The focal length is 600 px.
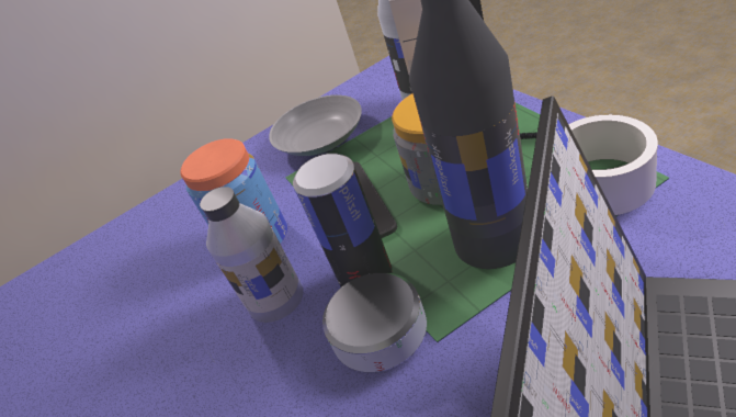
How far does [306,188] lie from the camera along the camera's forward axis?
482mm

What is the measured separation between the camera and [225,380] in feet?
1.762

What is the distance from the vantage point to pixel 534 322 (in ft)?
0.916

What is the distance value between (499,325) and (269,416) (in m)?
0.204

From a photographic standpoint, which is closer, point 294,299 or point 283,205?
point 294,299

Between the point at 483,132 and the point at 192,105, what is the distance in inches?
26.49

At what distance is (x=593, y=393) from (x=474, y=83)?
219 mm

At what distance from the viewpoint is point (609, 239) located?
16.32 inches

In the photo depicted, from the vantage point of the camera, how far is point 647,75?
6.029 ft

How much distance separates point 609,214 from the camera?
0.431 meters

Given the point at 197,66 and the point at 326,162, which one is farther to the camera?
the point at 197,66

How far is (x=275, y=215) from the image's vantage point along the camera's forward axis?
638 mm

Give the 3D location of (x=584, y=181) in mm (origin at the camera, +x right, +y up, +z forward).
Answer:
(145, 18, 399)

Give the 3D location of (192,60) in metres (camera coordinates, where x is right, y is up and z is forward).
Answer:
(-0.279, 0.235, 0.963)

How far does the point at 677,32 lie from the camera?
1.968 meters

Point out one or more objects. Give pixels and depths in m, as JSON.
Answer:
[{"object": "bottle", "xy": [250, 257], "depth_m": 0.522}, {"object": "bowl", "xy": [316, 125], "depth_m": 0.811}, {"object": "can", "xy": [341, 217], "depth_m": 0.494}]

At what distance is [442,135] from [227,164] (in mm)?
231
